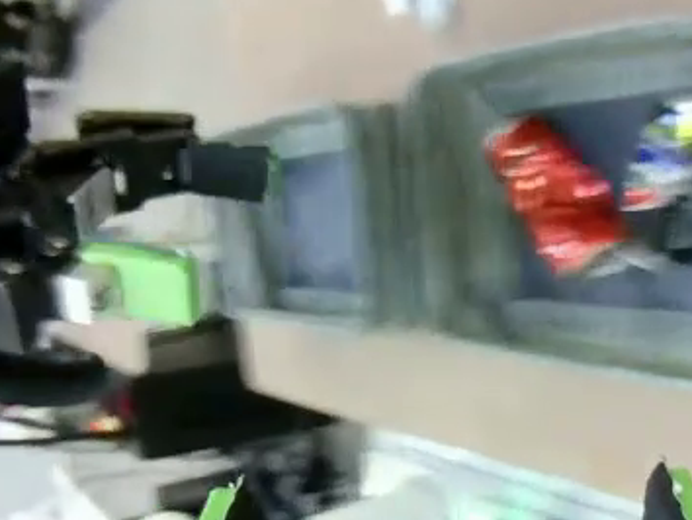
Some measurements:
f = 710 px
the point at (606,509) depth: 69.3 centimeters
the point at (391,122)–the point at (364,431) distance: 175.2 centimeters
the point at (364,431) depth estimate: 228.3 centimeters
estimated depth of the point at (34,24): 466.5 centimeters
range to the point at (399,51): 69.0 centimeters
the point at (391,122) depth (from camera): 67.0 centimeters
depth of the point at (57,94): 531.7 centimeters
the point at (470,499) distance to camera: 84.9 centimeters
